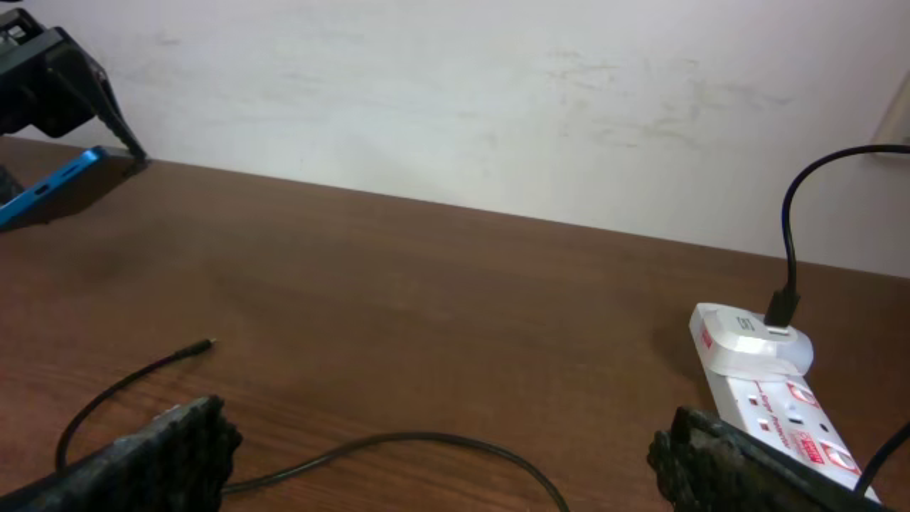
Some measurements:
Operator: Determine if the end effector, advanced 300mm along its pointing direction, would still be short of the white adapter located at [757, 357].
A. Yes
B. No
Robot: B
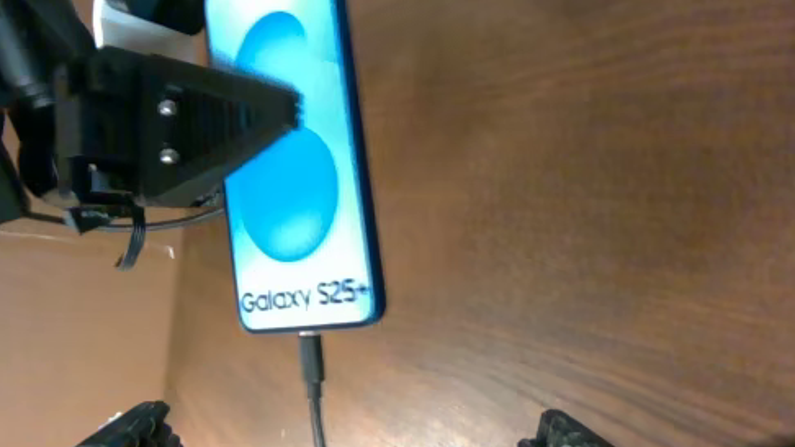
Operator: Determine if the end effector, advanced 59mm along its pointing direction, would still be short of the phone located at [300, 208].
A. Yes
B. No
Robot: A
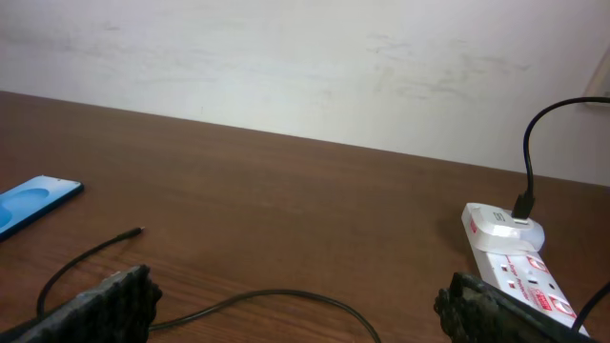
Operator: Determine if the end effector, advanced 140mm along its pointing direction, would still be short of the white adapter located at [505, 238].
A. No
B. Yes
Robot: B
